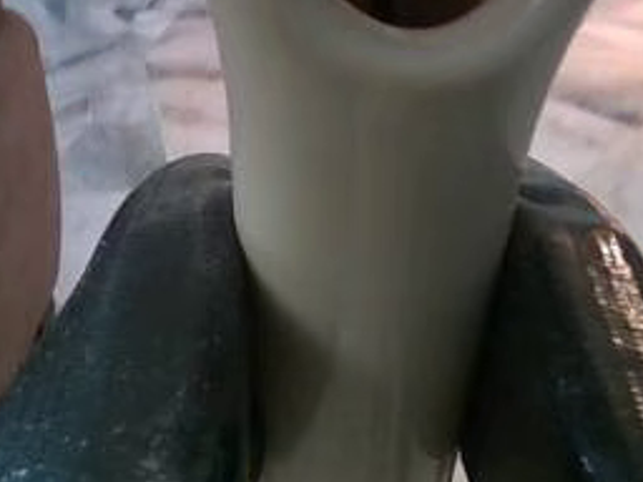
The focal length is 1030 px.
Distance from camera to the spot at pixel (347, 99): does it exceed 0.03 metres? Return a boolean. True
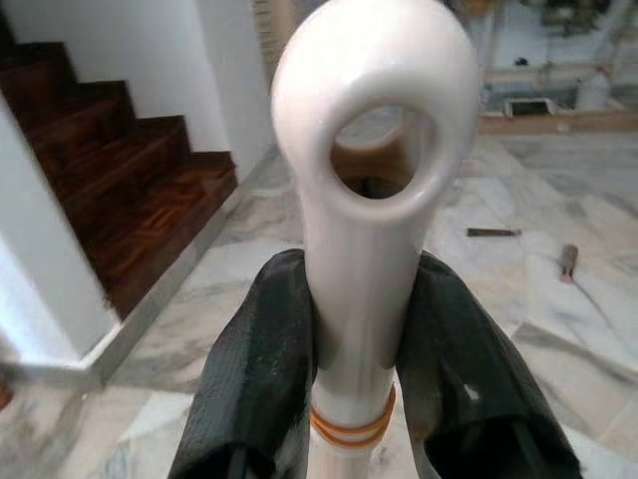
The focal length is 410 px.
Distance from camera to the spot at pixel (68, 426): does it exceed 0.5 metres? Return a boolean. True
